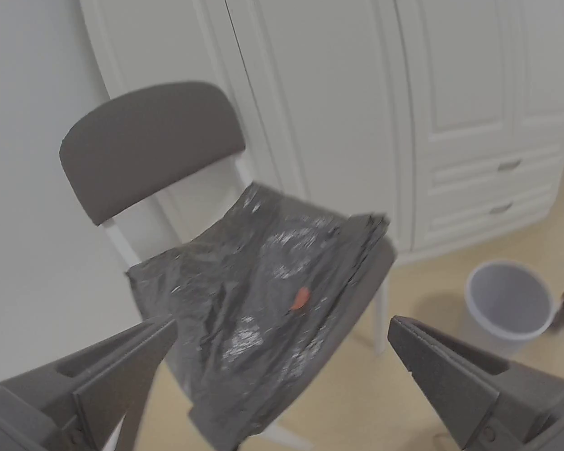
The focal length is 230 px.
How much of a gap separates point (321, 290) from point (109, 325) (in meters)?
0.74

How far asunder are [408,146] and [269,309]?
0.58 meters

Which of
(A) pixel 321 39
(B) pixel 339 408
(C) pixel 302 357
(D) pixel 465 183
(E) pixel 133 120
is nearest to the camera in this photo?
(C) pixel 302 357

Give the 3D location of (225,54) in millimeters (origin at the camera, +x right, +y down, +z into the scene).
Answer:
(-138, -410, 467)

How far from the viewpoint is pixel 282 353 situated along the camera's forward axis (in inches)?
9.85

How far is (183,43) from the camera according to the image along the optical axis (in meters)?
0.45

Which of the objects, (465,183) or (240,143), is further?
(465,183)

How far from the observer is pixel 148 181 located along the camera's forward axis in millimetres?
413

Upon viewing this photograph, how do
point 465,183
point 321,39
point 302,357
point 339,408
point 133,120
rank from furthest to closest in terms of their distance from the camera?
point 465,183 → point 339,408 → point 321,39 → point 133,120 → point 302,357

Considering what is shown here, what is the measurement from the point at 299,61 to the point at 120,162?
0.45 m

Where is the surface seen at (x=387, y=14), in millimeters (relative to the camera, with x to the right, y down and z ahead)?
(258, -503, 398)

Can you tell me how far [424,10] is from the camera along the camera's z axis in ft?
1.25

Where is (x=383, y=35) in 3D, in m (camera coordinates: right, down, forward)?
(0.250, -0.455, 0.430)

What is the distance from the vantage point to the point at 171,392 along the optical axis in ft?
2.20

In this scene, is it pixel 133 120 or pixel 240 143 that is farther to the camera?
pixel 240 143

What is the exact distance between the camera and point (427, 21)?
395 mm

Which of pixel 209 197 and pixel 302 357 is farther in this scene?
pixel 209 197

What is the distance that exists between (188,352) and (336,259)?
237 millimetres

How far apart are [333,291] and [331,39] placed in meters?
0.55

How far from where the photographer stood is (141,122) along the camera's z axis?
38.2 cm

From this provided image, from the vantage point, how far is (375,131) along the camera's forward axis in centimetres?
57.1

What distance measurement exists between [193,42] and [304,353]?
2.192 ft

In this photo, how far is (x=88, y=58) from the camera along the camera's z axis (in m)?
0.44
